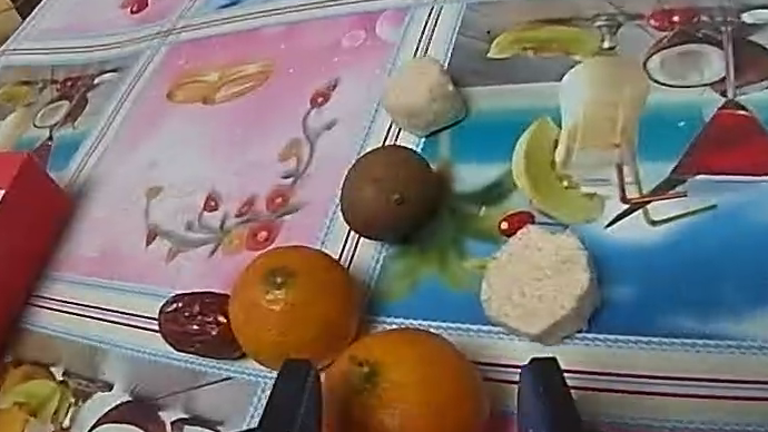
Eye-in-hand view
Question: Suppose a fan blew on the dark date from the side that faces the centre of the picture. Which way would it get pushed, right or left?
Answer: left

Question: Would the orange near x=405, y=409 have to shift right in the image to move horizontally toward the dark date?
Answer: no

